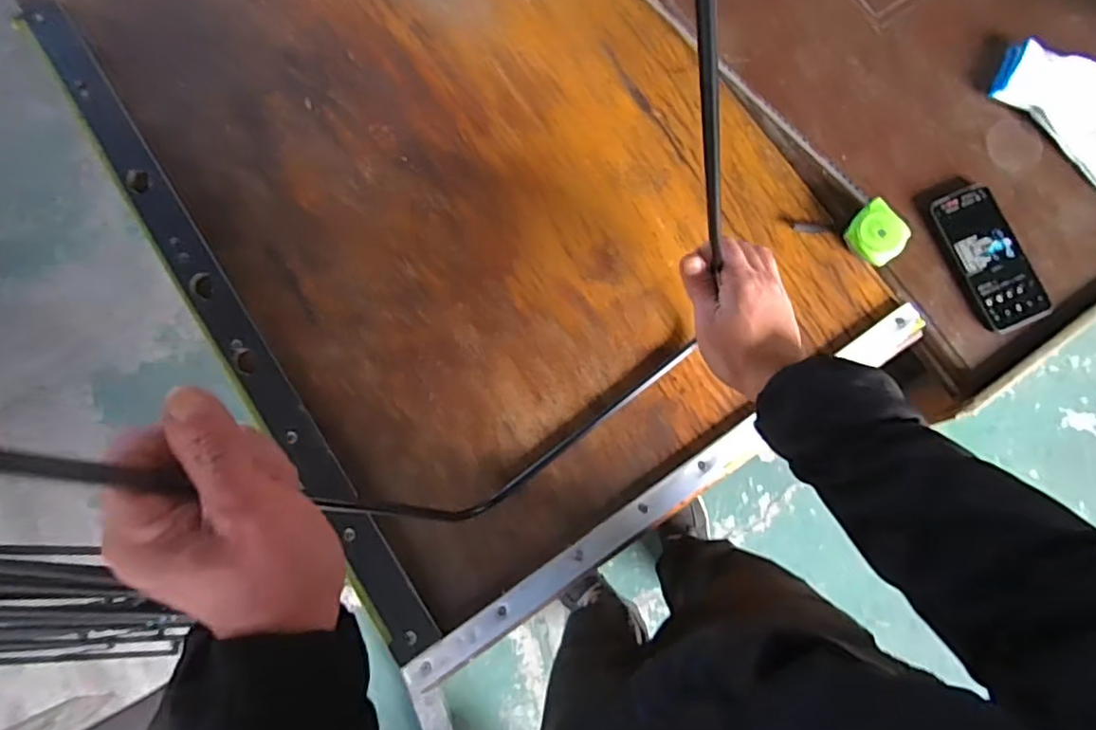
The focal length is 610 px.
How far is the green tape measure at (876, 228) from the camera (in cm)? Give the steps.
Edge pixels: (856, 213), (899, 256)
Actual size parallel to the image plane ≈ 6.6 cm
Size in pixels = √((899 − 856)² + (256 − 213)²) = 61 px
Distance = focal length × actual size / size in pixels = 610 × 6.6 / 61 = 66.0 cm
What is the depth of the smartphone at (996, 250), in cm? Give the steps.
Edge pixels: (947, 191), (1023, 327)
Actual size parallel to the image plane ≈ 17.1 cm
Size in pixels = √((1023 − 947)² + (327 − 191)²) = 156 px
Distance = focal length × actual size / size in pixels = 610 × 17.1 / 156 = 66.9 cm
